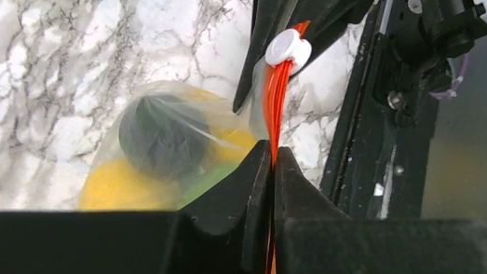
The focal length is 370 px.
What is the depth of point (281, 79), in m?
0.138
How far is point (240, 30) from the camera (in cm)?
44.5
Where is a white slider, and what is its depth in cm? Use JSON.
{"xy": [288, 47], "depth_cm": 13.4}
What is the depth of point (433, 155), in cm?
51.8
